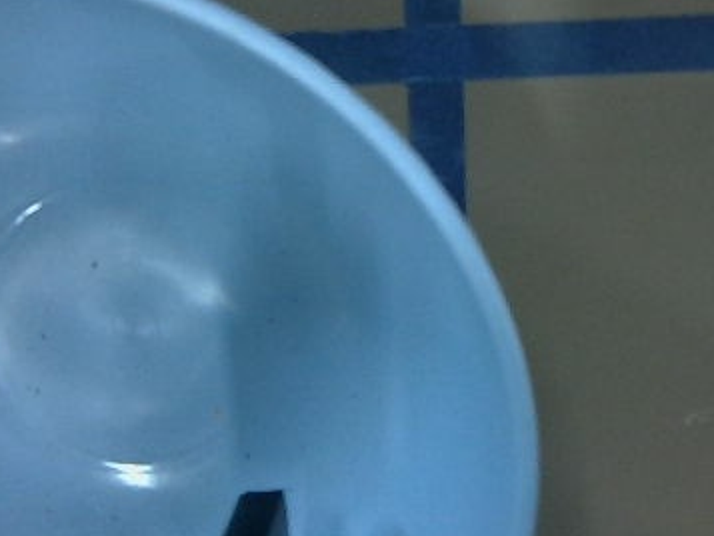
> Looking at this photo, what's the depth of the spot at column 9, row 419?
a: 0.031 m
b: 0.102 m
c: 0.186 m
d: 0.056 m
c: 0.186 m
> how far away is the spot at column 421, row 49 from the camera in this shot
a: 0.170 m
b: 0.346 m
a: 0.170 m
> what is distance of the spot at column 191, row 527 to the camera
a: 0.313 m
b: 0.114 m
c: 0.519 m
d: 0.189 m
d: 0.189 m
